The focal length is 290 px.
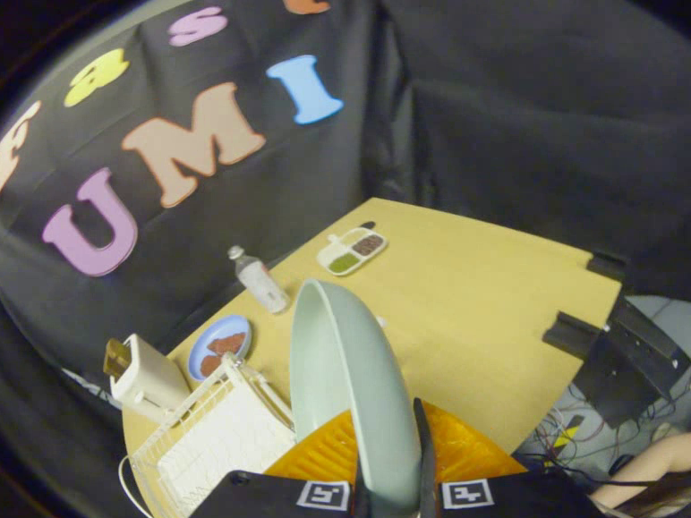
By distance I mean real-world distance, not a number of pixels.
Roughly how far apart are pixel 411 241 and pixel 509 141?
1.827ft

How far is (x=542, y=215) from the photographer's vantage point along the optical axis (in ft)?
2.77

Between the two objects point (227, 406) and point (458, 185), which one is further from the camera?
point (458, 185)

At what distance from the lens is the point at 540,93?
591mm

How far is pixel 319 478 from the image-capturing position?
6.4cm

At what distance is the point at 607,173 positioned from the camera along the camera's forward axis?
56.7 cm

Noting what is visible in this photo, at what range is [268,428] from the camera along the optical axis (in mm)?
396

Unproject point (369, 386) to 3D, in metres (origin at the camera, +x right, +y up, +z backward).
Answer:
(0.007, -0.048, -0.088)

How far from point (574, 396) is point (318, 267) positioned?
844 millimetres

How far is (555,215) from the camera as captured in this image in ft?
2.64

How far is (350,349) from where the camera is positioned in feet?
0.33

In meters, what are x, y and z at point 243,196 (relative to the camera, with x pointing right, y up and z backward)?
(-0.335, 0.237, -0.901)

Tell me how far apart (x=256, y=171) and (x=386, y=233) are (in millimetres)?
492

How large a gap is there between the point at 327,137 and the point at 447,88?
467mm

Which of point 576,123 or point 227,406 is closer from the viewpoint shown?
point 227,406

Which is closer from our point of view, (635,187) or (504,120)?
(635,187)

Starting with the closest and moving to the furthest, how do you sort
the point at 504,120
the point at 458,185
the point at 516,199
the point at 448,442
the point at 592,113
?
1. the point at 448,442
2. the point at 592,113
3. the point at 504,120
4. the point at 516,199
5. the point at 458,185

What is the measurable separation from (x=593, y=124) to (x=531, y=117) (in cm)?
20.4

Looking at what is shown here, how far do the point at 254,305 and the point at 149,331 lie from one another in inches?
19.84

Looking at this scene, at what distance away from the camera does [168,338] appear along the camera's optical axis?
0.90 m

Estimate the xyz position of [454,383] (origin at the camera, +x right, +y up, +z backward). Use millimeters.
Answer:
(149, -200, -356)

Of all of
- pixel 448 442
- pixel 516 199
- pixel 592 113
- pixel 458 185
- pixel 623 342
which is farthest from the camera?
pixel 458 185

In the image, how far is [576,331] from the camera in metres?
0.29
